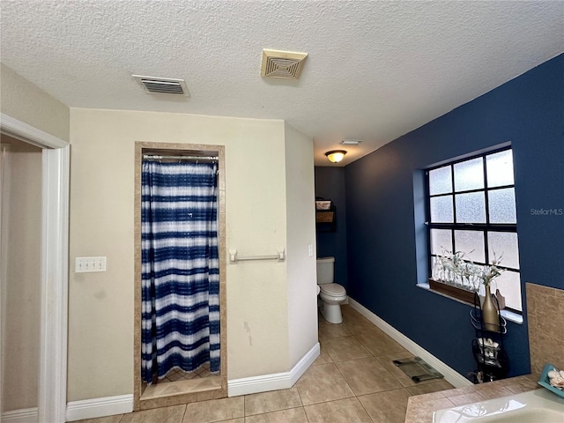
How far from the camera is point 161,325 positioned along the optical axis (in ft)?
6.61

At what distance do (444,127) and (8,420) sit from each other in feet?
12.9

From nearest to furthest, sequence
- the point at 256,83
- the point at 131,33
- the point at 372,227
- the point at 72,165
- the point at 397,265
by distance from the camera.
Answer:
the point at 131,33 → the point at 256,83 → the point at 72,165 → the point at 397,265 → the point at 372,227

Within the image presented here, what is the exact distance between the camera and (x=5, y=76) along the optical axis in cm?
131

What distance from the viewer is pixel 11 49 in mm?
1186

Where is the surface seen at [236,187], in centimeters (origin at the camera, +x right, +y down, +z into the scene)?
(-38, -20, 199)

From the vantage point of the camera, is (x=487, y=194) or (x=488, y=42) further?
(x=487, y=194)

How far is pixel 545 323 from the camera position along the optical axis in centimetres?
137

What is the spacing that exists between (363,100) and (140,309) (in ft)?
7.53

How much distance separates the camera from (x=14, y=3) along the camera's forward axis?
93 cm

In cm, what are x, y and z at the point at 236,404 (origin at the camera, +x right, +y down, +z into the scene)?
(-35, 147, 184)

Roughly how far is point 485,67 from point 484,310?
4.96 ft

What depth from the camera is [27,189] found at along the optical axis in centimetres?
168

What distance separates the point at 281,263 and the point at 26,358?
1878mm

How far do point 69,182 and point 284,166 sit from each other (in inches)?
63.6

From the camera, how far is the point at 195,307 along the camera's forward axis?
6.89 ft

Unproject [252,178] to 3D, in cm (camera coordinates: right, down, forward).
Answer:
(-25, -28, 202)

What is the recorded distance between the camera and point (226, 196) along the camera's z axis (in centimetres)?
197

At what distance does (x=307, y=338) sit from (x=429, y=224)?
1.69 metres

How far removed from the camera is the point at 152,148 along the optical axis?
190cm

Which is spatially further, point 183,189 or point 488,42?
point 183,189

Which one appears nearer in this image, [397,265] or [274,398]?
[274,398]

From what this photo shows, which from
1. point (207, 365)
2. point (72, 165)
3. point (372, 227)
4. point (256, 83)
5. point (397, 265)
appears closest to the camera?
point (256, 83)
